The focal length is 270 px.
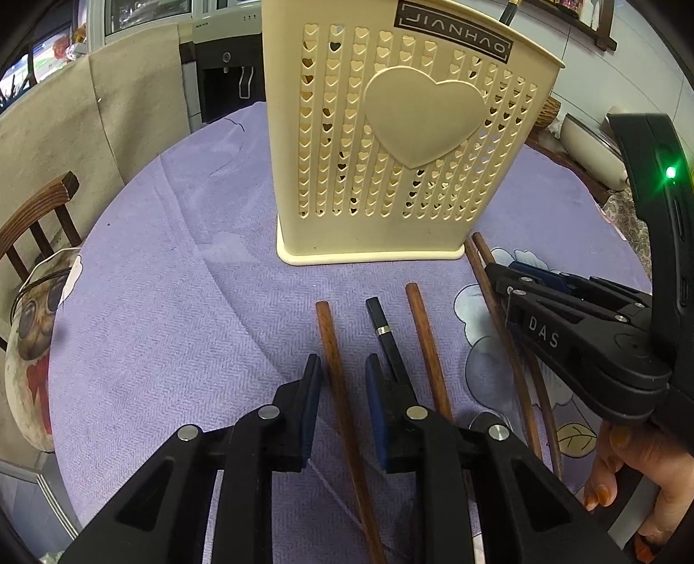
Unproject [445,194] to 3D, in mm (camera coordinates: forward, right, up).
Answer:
(138, 55, 49)

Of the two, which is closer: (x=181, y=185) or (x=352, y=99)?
(x=352, y=99)

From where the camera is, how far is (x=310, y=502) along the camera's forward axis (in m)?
0.087

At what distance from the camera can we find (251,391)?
116mm

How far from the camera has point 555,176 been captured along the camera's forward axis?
345mm

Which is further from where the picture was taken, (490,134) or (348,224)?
(348,224)

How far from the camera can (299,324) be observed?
14.1 cm

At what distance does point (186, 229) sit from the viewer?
6.87 inches

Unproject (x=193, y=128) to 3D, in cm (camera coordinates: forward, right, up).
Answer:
(71.7, -53.2, 54.3)

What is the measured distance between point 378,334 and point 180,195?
0.205m

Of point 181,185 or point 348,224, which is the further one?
point 181,185

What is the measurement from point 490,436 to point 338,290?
115 mm

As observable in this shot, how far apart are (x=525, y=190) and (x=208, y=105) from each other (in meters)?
0.912

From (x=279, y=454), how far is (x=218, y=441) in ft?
0.065

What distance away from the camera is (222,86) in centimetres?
61.4

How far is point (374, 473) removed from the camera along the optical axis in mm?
98

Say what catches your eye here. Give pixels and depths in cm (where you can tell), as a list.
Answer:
- cream utensil holder [389,142]: 10.7 cm
- wooden chair [37,225]
- dog-print cushion [32,348]
- brown chopstick [334,361]: 12.7 cm

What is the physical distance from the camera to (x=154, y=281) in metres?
0.145
